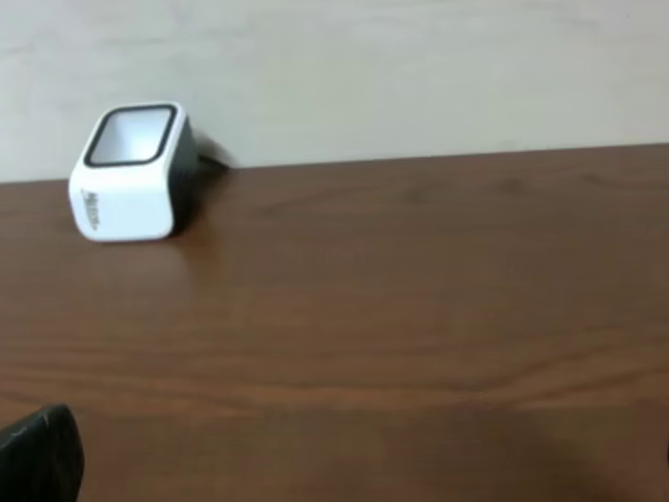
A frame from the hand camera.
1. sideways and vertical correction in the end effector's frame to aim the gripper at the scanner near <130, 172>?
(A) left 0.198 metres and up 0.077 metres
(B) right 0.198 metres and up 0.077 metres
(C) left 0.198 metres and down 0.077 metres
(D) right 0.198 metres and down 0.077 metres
(C)
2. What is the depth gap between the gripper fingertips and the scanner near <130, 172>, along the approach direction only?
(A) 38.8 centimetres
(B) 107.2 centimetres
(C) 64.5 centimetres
(A)
